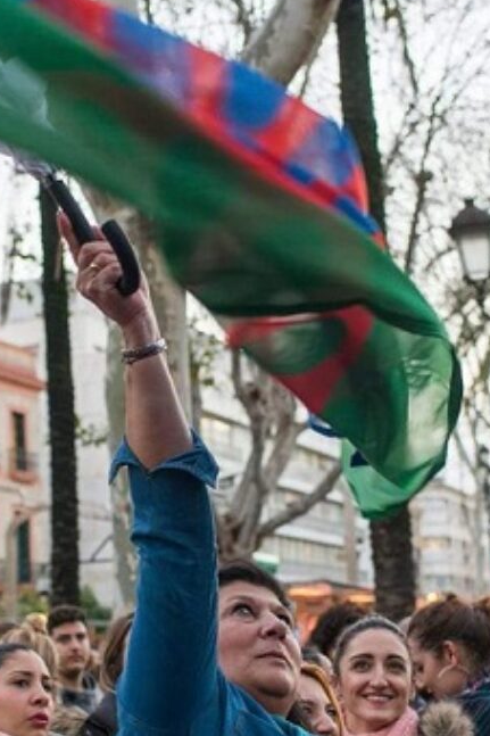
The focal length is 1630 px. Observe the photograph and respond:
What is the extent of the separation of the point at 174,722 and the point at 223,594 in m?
0.58

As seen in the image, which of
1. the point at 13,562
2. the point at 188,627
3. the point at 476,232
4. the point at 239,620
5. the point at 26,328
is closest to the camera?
the point at 188,627

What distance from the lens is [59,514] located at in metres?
20.5

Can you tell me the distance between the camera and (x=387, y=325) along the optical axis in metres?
3.93

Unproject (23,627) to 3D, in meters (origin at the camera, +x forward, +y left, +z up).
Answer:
(7.69, 1.05, -1.23)

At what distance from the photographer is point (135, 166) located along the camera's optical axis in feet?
12.3

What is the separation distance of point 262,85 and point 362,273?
500 millimetres

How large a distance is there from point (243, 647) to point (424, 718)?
2060 mm

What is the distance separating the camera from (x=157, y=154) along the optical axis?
3738mm

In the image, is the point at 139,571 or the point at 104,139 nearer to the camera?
the point at 139,571

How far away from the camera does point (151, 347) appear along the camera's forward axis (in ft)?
9.67

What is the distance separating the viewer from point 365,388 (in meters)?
4.00

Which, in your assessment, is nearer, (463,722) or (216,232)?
(216,232)

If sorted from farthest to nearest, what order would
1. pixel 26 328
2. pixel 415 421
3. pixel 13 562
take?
pixel 26 328
pixel 13 562
pixel 415 421

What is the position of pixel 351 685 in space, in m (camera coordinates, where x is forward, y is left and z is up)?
(5.68, -0.37, -1.11)

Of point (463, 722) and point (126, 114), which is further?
point (463, 722)

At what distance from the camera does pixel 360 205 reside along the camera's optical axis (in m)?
4.01

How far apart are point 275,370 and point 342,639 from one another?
2372mm

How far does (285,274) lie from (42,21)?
80cm

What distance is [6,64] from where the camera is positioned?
3711mm

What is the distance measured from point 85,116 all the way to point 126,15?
261mm

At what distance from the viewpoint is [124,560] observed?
12826 millimetres

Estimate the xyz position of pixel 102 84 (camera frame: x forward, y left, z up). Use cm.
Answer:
(370, 32, 64)
